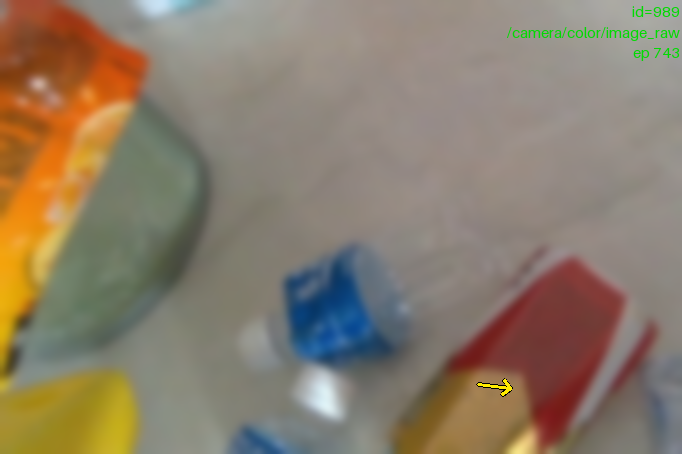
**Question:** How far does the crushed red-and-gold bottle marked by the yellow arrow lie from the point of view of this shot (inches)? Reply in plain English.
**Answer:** It's about 9.7 inches away.

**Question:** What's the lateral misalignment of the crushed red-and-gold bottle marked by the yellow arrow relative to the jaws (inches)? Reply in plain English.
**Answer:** About 1.7 inches to the right.

